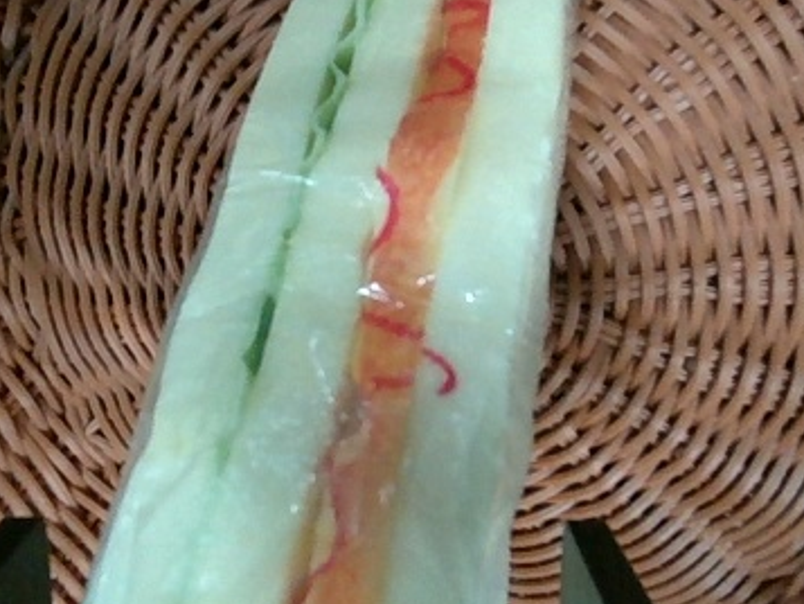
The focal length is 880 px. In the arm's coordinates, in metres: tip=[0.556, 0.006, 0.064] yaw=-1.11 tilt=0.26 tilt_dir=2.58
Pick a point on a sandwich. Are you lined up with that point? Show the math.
Sandwich: pixel (372, 377)
Spot straight below the gripper: (370, 412)
Offset right in the image ≈ 0.019 m
Offset up in the image ≈ 0.047 m
Image right, in the arm's axes = (cos(yaw), sin(yaw)) = (cos(-1.11), sin(-1.11)) = (0.445, -0.896)
Image up, in the arm's axes = (-sin(yaw), cos(yaw)) = (0.896, 0.445)
Move = offset right × image right + offset up × image up = 0.019 × (0.445, -0.896) + 0.047 × (0.896, 0.445) = (0.051, 0.004) m
New position = tip + move = (0.556, 0.006) + (0.051, 0.004) = (0.607, 0.010) m
Length of the move = √(0.051² + 0.004²) = 0.051 m
Lined up (within 0.02 m)? 0.051 ≥ 0.02, so no
